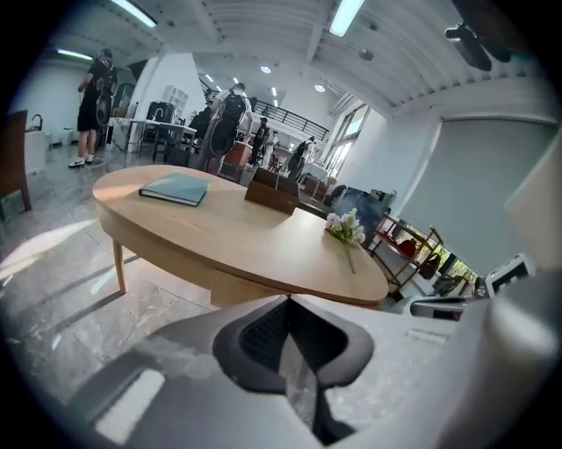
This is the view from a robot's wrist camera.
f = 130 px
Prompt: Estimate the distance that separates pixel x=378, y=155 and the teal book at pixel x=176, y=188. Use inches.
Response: Around 115.6 inches, point to point.

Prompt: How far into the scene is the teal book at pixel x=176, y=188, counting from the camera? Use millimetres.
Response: Roughly 280 millimetres from the viewpoint.

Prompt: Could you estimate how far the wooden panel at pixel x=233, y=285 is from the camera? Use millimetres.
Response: About 194 millimetres from the camera.

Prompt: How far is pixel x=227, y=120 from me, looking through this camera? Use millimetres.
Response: The camera is 1288 millimetres from pixel x=227, y=120.

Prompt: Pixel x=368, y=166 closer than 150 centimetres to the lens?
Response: nope

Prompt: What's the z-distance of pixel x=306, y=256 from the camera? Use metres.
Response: Looks like 0.291 metres.

